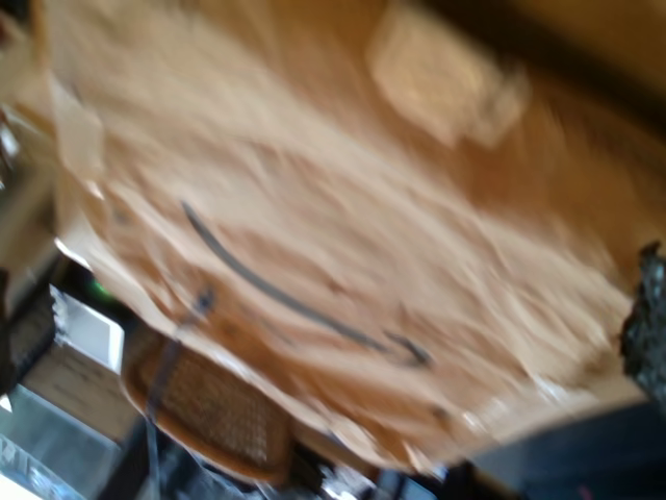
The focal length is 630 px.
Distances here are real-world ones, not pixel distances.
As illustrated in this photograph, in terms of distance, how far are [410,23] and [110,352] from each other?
199.0 cm

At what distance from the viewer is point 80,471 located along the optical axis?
273.8 cm

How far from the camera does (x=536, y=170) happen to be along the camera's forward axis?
1.140 feet

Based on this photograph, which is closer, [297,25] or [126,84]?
[297,25]

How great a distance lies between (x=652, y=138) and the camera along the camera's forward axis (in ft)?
1.142

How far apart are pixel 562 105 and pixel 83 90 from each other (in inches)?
14.01

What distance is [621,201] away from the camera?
34.4 cm

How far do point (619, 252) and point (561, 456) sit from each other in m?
0.430

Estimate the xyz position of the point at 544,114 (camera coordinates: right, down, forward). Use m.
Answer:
(0.111, -0.073, 0.332)

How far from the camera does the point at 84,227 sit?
2.246ft

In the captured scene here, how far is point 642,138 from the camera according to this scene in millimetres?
344

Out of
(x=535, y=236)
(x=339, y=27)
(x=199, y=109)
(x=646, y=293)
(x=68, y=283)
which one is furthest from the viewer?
(x=68, y=283)

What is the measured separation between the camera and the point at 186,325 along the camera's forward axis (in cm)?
73.6

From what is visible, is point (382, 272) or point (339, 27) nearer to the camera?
point (339, 27)

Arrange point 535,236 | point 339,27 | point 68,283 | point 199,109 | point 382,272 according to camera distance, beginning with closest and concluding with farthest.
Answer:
point 339,27 → point 535,236 → point 199,109 → point 382,272 → point 68,283

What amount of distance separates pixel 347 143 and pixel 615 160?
15.0 cm

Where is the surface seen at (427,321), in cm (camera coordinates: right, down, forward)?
(8.4, 5.9, 55.3)

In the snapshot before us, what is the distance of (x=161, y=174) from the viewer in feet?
1.807

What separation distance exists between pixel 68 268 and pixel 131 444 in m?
1.045

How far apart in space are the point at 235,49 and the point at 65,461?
2.792 m

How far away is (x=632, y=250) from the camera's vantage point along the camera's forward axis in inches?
14.13

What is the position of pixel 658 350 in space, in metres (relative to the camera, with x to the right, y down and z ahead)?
(0.066, 0.019, 0.129)

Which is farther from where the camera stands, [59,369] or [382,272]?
[59,369]
